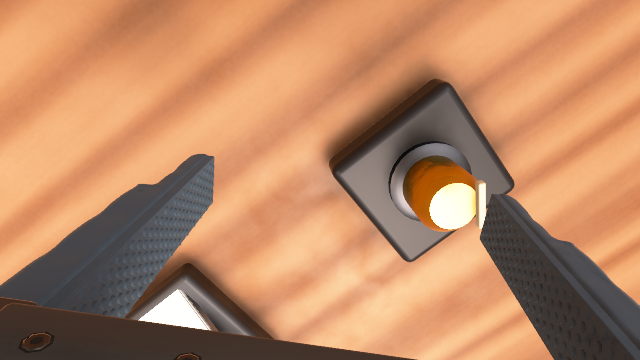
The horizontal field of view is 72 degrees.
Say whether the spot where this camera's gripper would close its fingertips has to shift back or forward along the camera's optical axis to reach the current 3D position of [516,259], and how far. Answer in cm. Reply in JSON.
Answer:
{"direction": "back", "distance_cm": 4.0}

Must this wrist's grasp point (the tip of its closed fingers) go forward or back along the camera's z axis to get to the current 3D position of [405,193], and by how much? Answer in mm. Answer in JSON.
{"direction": "forward", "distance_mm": 54}

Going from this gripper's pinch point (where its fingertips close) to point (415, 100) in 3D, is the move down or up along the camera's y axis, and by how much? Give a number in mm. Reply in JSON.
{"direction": "up", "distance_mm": 56}

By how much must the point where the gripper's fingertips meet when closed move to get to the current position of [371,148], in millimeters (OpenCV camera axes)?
(17, -27, 56)

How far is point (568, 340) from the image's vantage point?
0.419ft

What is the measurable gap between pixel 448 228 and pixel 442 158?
0.042 m

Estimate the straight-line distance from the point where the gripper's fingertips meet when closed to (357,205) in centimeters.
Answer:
7.6

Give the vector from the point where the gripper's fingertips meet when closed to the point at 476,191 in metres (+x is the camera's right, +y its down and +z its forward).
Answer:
(0.070, -0.002, 0.025)

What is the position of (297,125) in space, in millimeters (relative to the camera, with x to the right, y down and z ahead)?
(-14, -35, 280)

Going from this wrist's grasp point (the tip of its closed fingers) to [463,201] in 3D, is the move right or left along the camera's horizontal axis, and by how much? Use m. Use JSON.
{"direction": "right", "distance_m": 0.064}

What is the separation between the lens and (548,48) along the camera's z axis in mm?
282

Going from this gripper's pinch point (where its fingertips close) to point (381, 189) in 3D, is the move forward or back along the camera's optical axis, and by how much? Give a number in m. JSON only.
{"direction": "forward", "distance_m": 0.066}

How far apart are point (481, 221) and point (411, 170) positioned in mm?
49

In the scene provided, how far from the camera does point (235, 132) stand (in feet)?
0.909

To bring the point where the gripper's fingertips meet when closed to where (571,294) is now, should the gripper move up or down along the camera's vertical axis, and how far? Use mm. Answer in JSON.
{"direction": "down", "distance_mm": 25}

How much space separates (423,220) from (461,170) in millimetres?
34

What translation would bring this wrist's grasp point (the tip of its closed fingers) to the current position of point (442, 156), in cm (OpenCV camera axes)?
(5.9, -2.2, 5.4)

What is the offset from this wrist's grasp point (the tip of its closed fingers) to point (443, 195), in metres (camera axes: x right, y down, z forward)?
(0.053, 0.000, 0.027)

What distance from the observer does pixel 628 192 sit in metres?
0.326

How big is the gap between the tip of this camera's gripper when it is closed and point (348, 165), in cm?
6.1
